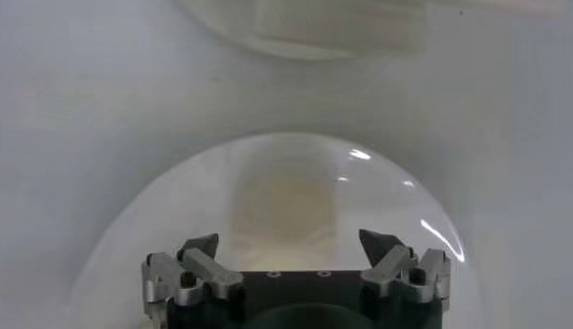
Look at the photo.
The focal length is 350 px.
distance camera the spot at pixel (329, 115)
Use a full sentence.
The camera's distance to the spot at pixel (329, 115) comes out to 11.3 inches.
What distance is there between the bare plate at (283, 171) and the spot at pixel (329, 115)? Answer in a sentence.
A string stretched from the bare plate at (283, 171) to the spot at pixel (329, 115) would measure 2.5 inches.
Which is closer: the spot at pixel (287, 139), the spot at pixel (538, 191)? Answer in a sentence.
The spot at pixel (287, 139) and the spot at pixel (538, 191) differ in depth, and the closer of them is the spot at pixel (287, 139).
